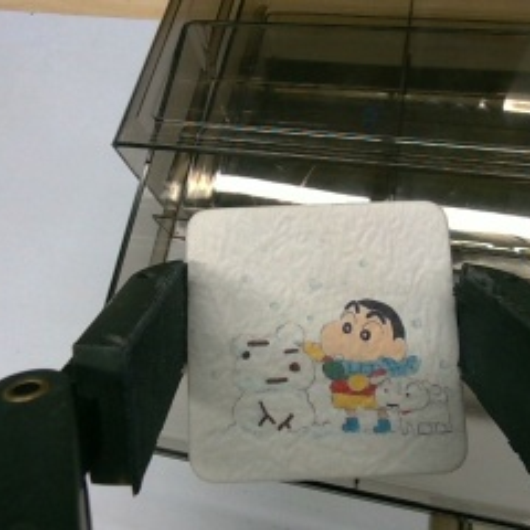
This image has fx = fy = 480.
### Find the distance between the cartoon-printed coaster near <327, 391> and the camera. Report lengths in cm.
9.6cm, roughly.

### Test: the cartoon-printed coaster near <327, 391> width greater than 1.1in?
Yes.

